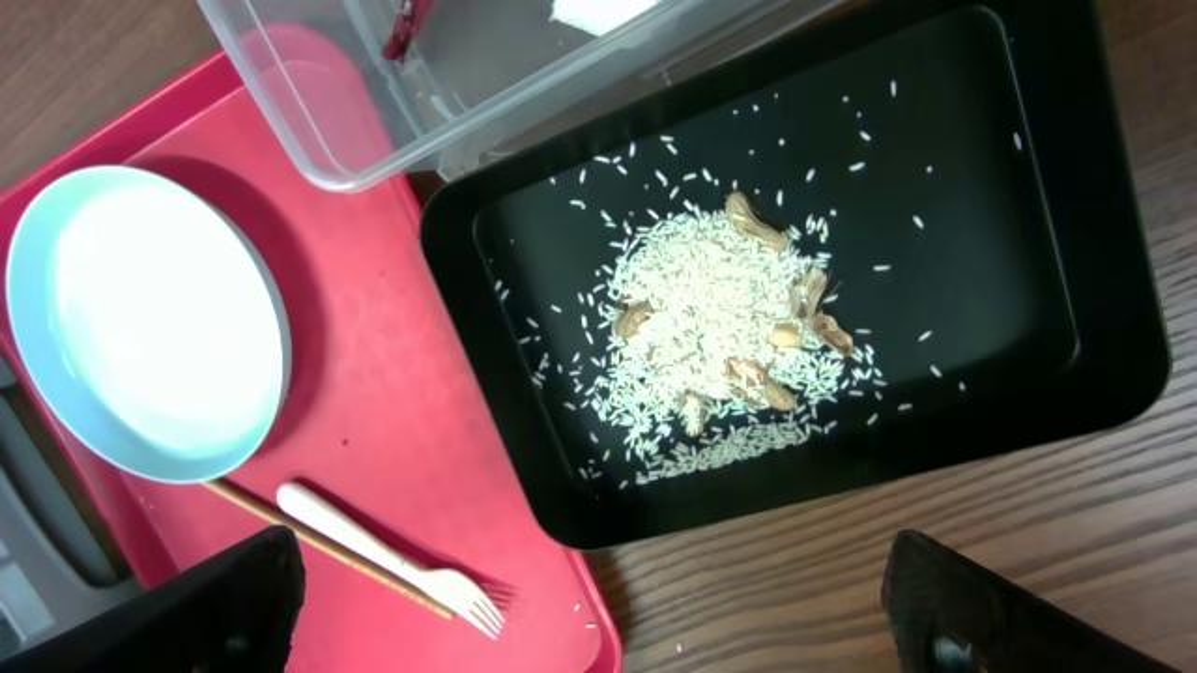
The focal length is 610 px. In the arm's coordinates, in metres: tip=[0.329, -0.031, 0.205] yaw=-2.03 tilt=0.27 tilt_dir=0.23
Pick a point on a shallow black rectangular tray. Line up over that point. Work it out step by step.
Shallow black rectangular tray: at (1020, 277)
Spot straight below the gripper: (669, 316)
Error right in the picture ~ 0.152 m
Error up in the picture ~ 0.023 m
Picture right, in the arm's axes = (cos(yaw), sin(yaw)) = (cos(-2.03), sin(-2.03)) = (-0.443, -0.896)
Picture up, in the arm's axes = (-sin(yaw), cos(yaw)) = (0.896, -0.443)
Move = error right * picture right + error up * picture up = 0.152 * (-0.443, -0.896) + 0.023 * (0.896, -0.443) = (-0.047, -0.146) m
New position = tip + move = (0.329, -0.031) + (-0.047, -0.146) = (0.282, -0.177) m
Length of the move = sqrt((-0.047)**2 + (-0.146)**2) = 0.153 m
Lined up already (within 0.02 m)? 0.153 >= 0.02, so no
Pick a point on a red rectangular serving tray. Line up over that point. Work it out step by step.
Red rectangular serving tray: at (384, 438)
Spot straight below the gripper: (669, 316)
Error right in the picture ~ -0.161 m
Error up in the picture ~ -0.080 m
Picture right, in the arm's axes = (cos(yaw), sin(yaw)) = (cos(-2.03), sin(-2.03)) = (-0.443, -0.896)
Picture up, in the arm's axes = (-sin(yaw), cos(yaw)) = (0.896, -0.443)
Move = error right * picture right + error up * picture up = -0.161 * (-0.443, -0.896) + (-0.080) * (0.896, -0.443) = (0.000, 0.180) m
New position = tip + move = (0.329, -0.031) + (0.000, 0.180) = (0.329, 0.149) m
Length of the move = sqrt(0.000**2 + 0.180**2) = 0.180 m
Lined up already (within 0.02 m)? 0.180 >= 0.02, so no
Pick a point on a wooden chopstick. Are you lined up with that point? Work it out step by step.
Wooden chopstick: at (227, 488)
Spot straight below the gripper: (669, 316)
Error right in the picture ~ -0.270 m
Error up in the picture ~ -0.122 m
Picture right, in the arm's axes = (cos(yaw), sin(yaw)) = (cos(-2.03), sin(-2.03)) = (-0.443, -0.896)
Picture up, in the arm's axes = (-sin(yaw), cos(yaw)) = (0.896, -0.443)
Move = error right * picture right + error up * picture up = -0.270 * (-0.443, -0.896) + (-0.122) * (0.896, -0.443) = (0.010, 0.296) m
New position = tip + move = (0.329, -0.031) + (0.010, 0.296) = (0.339, 0.265) m
Length of the move = sqrt(0.010**2 + 0.296**2) = 0.296 m
Lined up (within 0.02 m)? 0.296 >= 0.02, so no
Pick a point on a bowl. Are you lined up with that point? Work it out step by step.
Bowl: at (146, 316)
Spot straight below the gripper: (669, 316)
Error right in the picture ~ -0.310 m
Error up in the picture ~ -0.015 m
Picture right, in the arm's axes = (cos(yaw), sin(yaw)) = (cos(-2.03), sin(-2.03)) = (-0.443, -0.896)
Picture up, in the arm's axes = (-sin(yaw), cos(yaw)) = (0.896, -0.443)
Move = error right * picture right + error up * picture up = -0.310 * (-0.443, -0.896) + (-0.015) * (0.896, -0.443) = (0.124, 0.284) m
New position = tip + move = (0.329, -0.031) + (0.124, 0.284) = (0.453, 0.253) m
Length of the move = sqrt(0.124**2 + 0.284**2) = 0.310 m
Lined up (within 0.02 m)? 0.310 >= 0.02, so no
